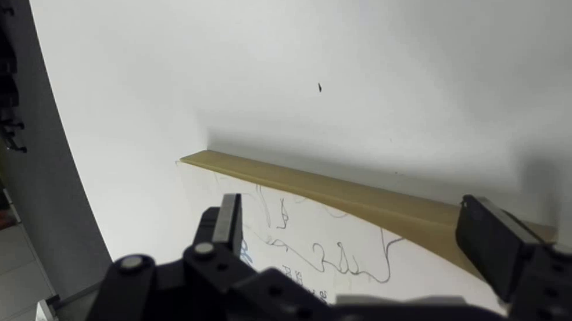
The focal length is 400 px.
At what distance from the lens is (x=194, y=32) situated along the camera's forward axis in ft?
0.912

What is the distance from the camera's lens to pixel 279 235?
0.249 metres

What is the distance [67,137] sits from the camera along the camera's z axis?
55.2 centimetres

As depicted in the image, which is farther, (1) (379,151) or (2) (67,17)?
(2) (67,17)

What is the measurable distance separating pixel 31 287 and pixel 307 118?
252.15 inches

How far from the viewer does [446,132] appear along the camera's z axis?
176 mm

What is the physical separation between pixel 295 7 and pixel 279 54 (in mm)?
29

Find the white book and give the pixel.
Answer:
(310, 243)

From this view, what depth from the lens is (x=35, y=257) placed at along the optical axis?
5497 millimetres

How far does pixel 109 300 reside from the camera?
0.093 m

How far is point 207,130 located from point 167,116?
5.9 cm

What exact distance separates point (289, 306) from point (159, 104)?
0.957 feet

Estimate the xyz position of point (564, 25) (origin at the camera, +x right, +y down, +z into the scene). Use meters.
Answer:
(0.093, -0.045, 0.138)

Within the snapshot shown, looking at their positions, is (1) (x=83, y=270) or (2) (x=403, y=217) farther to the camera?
(1) (x=83, y=270)

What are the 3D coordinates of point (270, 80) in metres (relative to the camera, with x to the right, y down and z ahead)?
(-0.010, -0.048, 0.241)

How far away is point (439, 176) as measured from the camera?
18.5 cm

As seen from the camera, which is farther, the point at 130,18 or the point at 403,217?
the point at 130,18

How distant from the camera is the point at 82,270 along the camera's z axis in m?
4.095
